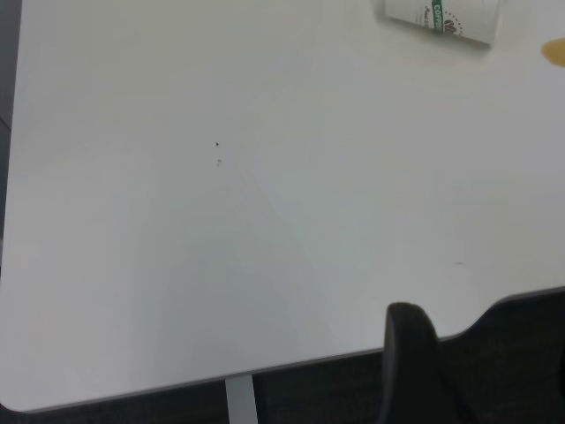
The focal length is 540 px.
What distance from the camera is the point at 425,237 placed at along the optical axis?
1.668 feet

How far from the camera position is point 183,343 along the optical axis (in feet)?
1.569

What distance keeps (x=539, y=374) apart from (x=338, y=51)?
3.456ft

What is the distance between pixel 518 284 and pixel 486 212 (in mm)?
74

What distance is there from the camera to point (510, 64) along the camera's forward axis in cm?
58.7

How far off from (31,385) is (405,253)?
0.350 metres

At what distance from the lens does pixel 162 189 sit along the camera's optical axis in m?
0.546

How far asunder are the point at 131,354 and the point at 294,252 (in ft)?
0.561

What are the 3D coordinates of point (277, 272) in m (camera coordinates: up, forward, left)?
(-0.050, 0.501, 0.010)

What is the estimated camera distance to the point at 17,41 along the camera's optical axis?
0.740 m

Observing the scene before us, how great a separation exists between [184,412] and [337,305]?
0.957 meters

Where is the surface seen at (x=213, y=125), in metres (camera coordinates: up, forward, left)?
(0.099, 0.575, 0.080)

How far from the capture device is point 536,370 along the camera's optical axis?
1.314 m

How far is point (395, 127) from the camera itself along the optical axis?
0.562 metres

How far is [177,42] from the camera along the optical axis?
627mm

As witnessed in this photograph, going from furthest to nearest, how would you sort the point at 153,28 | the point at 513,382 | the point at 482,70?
the point at 513,382
the point at 153,28
the point at 482,70

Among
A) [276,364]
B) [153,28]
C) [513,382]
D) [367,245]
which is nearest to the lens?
[276,364]

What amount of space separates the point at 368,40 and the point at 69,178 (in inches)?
14.07

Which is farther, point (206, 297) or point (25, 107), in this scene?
point (25, 107)

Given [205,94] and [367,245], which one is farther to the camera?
[205,94]

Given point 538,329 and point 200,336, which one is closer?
point 200,336

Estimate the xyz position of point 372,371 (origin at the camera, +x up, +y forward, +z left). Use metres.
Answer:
(-0.374, 1.326, -0.206)

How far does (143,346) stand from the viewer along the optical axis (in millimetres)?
479
